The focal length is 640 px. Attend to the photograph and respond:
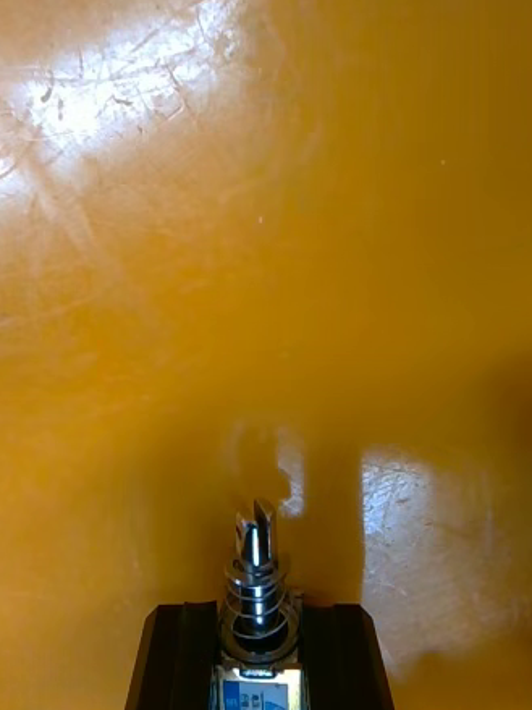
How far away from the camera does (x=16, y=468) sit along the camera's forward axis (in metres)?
0.10

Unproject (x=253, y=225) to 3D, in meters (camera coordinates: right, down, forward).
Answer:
(-0.002, -0.016, 0.078)

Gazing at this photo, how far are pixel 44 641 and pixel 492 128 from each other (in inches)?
4.29

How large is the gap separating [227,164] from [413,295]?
0.03m

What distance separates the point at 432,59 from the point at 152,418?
59mm

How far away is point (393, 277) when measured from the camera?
8.0cm

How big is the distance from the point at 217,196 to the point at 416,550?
6.2cm

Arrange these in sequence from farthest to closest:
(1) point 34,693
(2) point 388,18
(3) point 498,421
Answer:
(1) point 34,693 → (3) point 498,421 → (2) point 388,18

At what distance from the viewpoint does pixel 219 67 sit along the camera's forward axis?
7.0 cm

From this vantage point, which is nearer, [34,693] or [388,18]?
[388,18]

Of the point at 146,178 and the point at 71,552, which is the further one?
the point at 71,552

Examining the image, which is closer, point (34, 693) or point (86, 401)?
point (86, 401)

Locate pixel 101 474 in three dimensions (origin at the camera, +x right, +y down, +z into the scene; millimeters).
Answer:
(-25, 18, 96)

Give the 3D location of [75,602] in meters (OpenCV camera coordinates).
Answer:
(-0.032, 0.042, 0.109)

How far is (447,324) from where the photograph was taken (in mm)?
82

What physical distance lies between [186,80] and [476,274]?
0.04 metres

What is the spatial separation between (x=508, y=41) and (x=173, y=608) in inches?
3.49

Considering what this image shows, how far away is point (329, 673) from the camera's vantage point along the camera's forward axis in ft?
0.28

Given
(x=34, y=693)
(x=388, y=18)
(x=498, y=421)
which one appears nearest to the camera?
(x=388, y=18)

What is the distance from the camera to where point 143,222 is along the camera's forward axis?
7.8cm

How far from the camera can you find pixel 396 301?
0.266 ft

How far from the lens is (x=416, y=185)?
74 millimetres

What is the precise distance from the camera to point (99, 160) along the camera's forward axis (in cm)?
7.5
